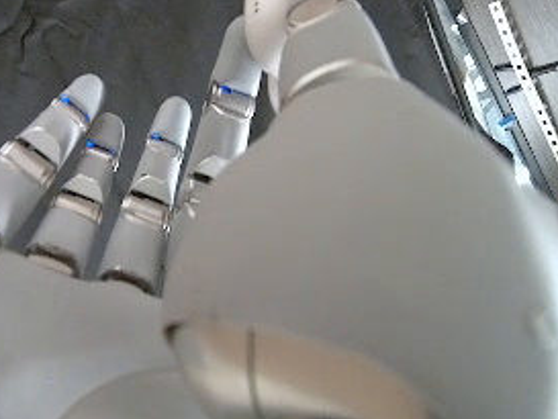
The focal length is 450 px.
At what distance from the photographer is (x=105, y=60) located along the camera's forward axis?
51.1 centimetres

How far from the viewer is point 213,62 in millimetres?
626

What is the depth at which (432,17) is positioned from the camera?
1.03 meters

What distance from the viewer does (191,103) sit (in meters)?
0.60

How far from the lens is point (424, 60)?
99.7 centimetres

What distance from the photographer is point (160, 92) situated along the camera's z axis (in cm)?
56.5

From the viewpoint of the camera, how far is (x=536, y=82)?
2056 millimetres

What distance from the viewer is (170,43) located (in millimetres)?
578

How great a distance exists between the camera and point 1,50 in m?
0.43
